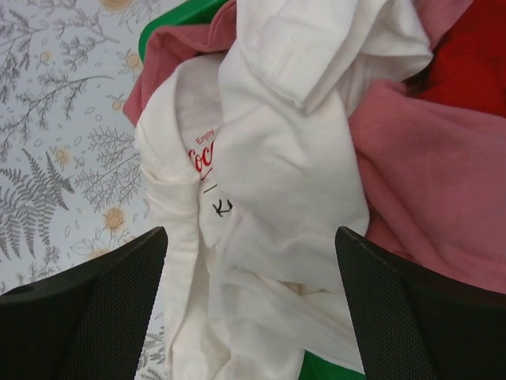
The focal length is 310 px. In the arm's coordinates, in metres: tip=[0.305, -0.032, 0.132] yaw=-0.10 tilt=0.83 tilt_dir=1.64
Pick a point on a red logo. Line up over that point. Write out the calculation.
Red logo: pixel (202, 154)
Going straight down, the gripper lands at: (258, 225)
Error right in the image: about -0.037 m
Error up in the image: about 0.040 m
Image right, in the arm's axes = (cos(yaw), sin(yaw)) = (cos(-0.10), sin(-0.10)) = (0.995, -0.100)
Image up, in the arm's axes = (-sin(yaw), cos(yaw)) = (0.100, 0.995)
Move = error right * image right + error up * image up = -0.037 * (0.995, -0.100) + 0.040 * (0.100, 0.995) = (-0.033, 0.044) m
Target = tip + move = (0.305, -0.032) + (-0.033, 0.044) = (0.272, 0.012) m
Distance to move = sqrt((-0.033)^2 + 0.044^2) = 0.055 m
Lined up before moving (within 0.02 m)? 0.055 >= 0.02, so no
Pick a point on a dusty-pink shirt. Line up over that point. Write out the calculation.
Dusty-pink shirt: pixel (443, 182)
Going straight down, the gripper lands at: (258, 225)
Error right in the image: about 0.086 m
Error up in the image: about 0.025 m
Image right, in the arm's axes = (cos(yaw), sin(yaw)) = (cos(-0.10), sin(-0.10)) = (0.995, -0.100)
Image up, in the arm's axes = (-sin(yaw), cos(yaw)) = (0.100, 0.995)
Move = error right * image right + error up * image up = 0.086 * (0.995, -0.100) + 0.025 * (0.100, 0.995) = (0.088, 0.016) m
Target = tip + move = (0.305, -0.032) + (0.088, 0.016) = (0.393, -0.016) m
Distance to move = sqrt(0.088^2 + 0.016^2) = 0.089 m
Lined up before moving (within 0.02 m)? 0.089 >= 0.02, so no
